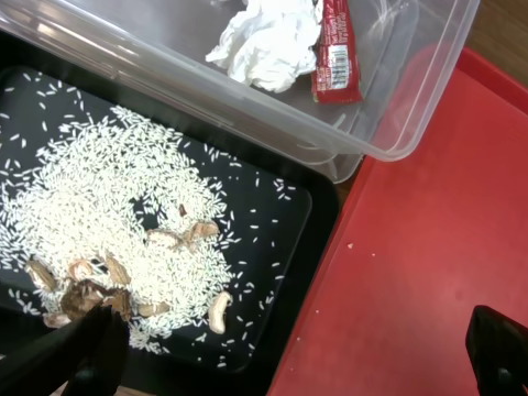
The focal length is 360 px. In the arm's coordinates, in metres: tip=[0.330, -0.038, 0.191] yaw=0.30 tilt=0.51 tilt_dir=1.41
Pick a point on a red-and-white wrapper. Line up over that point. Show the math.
Red-and-white wrapper: at (337, 73)
Where the gripper would land: (236, 241)
Offset right in the picture ≈ 0.075 m
Offset up in the picture ≈ 0.134 m
Picture right, in the arm's axes = (cos(yaw), sin(yaw)) = (cos(0.30), sin(0.30)) = (0.955, 0.296)
Picture up, in the arm's axes = (-sin(yaw), cos(yaw)) = (-0.296, 0.955)
Move = offset right × picture right + offset up × picture up = 0.075 × (0.955, 0.296) + 0.134 × (-0.296, 0.955) = (0.032, 0.150) m
New position = tip + move = (0.330, -0.038) + (0.032, 0.150) = (0.362, 0.112) m
Distance to move = √(0.032² + 0.150²) = 0.153 m
Lined up before moving (within 0.02 m)? 0.153 ≥ 0.02, so no
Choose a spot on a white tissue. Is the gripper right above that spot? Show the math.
White tissue: at (264, 51)
Where the gripper would land: (236, 241)
Offset right in the picture ≈ 0.016 m
Offset up in the picture ≈ 0.143 m
Picture right, in the arm's axes = (cos(yaw), sin(yaw)) = (cos(0.30), sin(0.30)) = (0.955, 0.296)
Picture up, in the arm's axes = (-sin(yaw), cos(yaw)) = (-0.296, 0.955)
Move = offset right × picture right + offset up × picture up = 0.016 × (0.955, 0.296) + 0.143 × (-0.296, 0.955) = (-0.027, 0.141) m
New position = tip + move = (0.330, -0.038) + (-0.027, 0.141) = (0.303, 0.103) m
Distance to move = √((-0.027)² + 0.141²) = 0.144 m
Lined up (within 0.02 m)? 0.144 ≥ 0.02, so no
